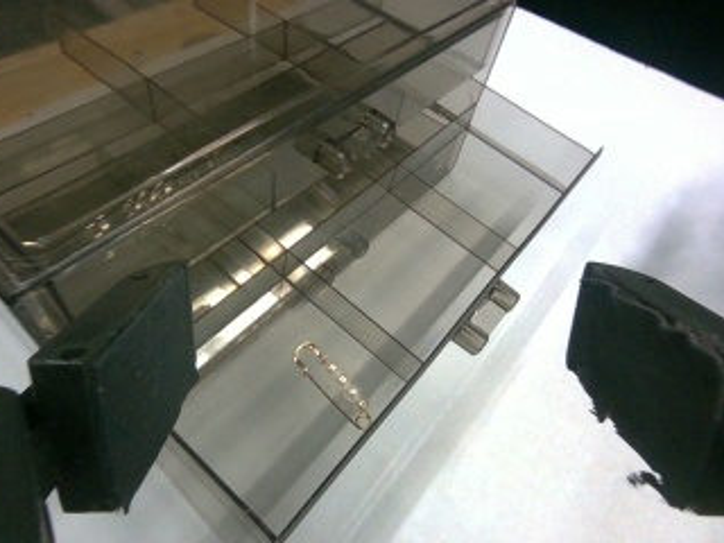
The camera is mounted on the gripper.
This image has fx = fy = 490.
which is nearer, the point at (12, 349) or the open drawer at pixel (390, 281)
The point at (12, 349)
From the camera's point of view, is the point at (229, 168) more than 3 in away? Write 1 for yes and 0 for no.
1
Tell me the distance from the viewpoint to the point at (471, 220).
Roughly 285 mm
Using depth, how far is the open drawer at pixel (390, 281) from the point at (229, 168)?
Roughly 130 mm
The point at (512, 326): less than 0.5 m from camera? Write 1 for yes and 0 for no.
1
